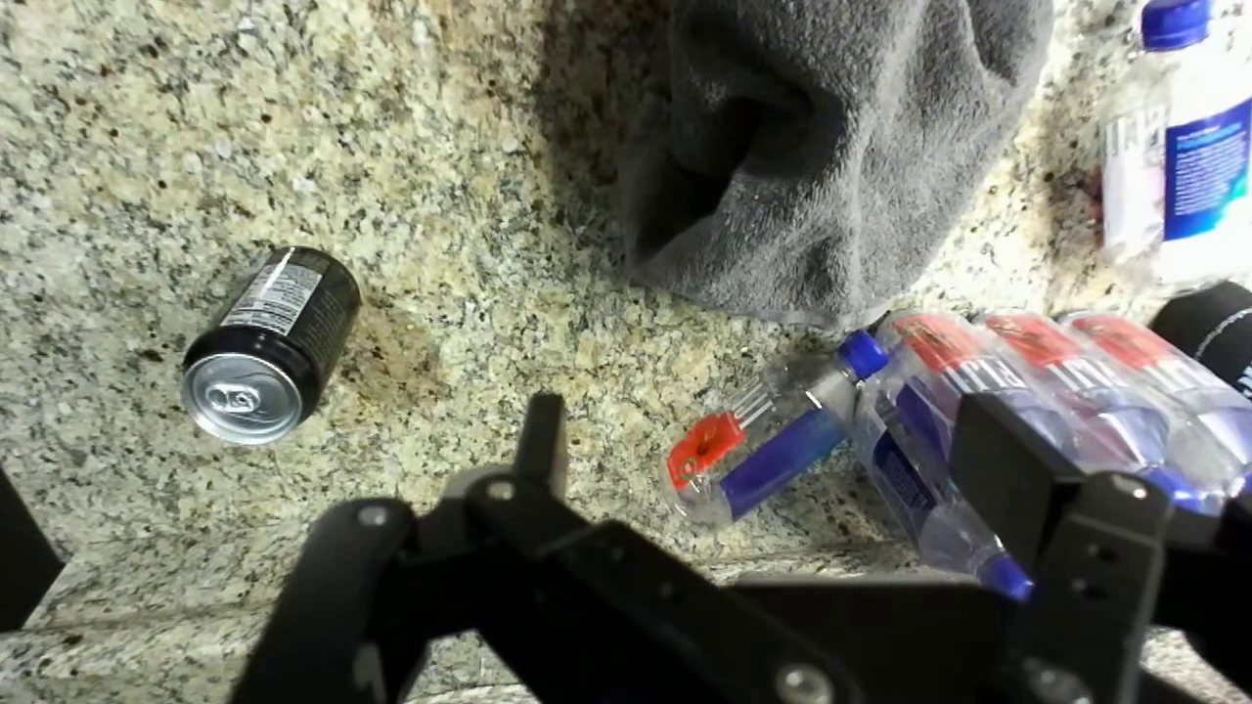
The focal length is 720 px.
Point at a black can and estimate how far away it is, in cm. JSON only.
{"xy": [284, 323], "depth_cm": 36.2}
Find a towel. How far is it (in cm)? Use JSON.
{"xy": [850, 166], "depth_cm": 31.9}
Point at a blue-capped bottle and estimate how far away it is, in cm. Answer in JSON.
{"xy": [1207, 166], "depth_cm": 40.6}
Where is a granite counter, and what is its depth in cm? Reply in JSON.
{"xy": [469, 196], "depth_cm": 43.5}
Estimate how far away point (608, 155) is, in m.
0.432
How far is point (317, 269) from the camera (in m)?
0.415
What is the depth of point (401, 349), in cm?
48.5
